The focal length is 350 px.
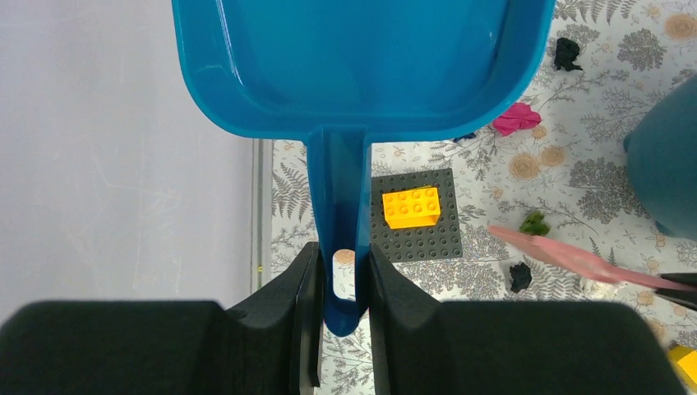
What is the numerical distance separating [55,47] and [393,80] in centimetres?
31.0

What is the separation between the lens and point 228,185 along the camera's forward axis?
0.540 meters

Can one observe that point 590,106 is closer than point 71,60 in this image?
No

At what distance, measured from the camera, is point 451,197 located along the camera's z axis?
50.2 centimetres

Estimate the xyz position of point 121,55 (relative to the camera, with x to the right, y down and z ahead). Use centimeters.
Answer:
(-22.7, -14.4, 34.7)

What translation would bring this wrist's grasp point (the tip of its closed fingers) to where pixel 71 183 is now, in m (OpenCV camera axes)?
(-0.230, -0.034, 0.141)

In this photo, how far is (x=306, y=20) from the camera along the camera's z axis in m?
0.123

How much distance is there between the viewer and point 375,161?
1.778 ft

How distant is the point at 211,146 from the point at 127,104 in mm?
149

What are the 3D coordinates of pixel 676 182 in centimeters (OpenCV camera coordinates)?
(34.1, -2.0, 36.5)

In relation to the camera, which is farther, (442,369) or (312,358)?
(312,358)

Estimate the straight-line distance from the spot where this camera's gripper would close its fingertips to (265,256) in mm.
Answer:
429

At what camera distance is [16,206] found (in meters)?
0.249

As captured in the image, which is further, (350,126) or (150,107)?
(150,107)

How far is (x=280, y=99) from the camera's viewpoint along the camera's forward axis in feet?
0.433

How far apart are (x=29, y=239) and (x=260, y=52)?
0.253 metres

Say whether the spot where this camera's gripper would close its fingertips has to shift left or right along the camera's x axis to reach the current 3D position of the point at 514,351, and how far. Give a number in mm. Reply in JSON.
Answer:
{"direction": "right", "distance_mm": 17}

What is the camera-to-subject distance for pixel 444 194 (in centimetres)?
50.5

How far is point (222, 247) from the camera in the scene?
0.513 meters

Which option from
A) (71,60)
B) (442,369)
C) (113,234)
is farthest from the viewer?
(113,234)

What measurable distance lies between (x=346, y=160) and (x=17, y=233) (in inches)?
10.68

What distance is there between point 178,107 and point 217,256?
20.6cm

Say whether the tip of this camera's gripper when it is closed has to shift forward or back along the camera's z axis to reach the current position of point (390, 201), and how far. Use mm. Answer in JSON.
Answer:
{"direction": "forward", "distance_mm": 270}

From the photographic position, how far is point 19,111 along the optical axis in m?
0.254

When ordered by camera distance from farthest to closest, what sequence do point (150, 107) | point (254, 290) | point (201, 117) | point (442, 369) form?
1. point (254, 290)
2. point (201, 117)
3. point (150, 107)
4. point (442, 369)

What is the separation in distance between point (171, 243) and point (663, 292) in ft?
1.615

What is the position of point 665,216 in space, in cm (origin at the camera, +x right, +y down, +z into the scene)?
(36.9, 1.7, 40.9)
